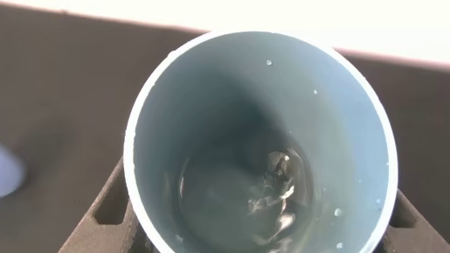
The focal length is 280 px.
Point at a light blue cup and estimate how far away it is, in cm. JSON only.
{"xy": [242, 81], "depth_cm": 11.4}
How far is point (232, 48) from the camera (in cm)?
9.6
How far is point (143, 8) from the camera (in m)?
0.48
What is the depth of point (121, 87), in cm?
42.6
